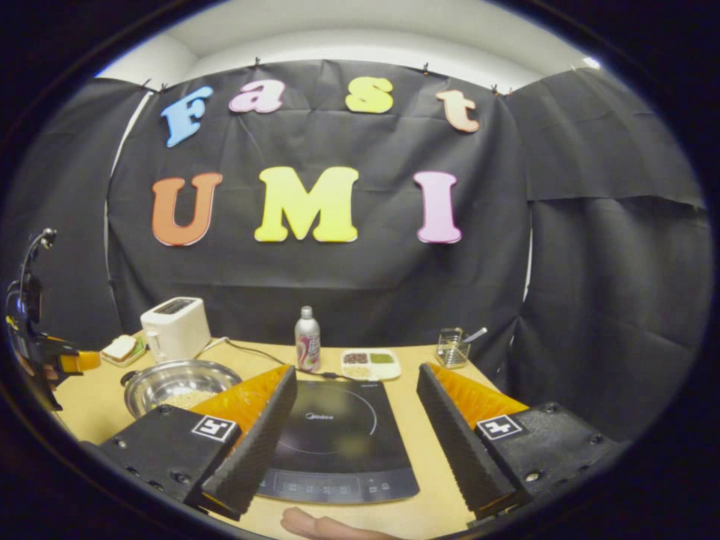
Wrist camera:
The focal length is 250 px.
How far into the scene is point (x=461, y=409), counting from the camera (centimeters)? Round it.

Estimated at 9 centimeters.

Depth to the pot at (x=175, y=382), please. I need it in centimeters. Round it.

Estimated at 37 centimeters.

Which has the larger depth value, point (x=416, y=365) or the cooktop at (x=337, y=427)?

Point (x=416, y=365) is more distant.

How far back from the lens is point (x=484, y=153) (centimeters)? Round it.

Around 80 centimeters.

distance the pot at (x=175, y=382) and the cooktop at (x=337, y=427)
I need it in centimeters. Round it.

Close to 39 centimeters.

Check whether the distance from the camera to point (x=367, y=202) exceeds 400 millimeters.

yes

